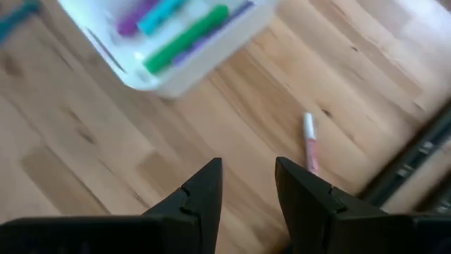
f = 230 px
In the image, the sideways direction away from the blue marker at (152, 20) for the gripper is right.
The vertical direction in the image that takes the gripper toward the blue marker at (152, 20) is up.
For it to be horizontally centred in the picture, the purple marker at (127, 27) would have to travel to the right.
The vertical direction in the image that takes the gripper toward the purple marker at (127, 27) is up.
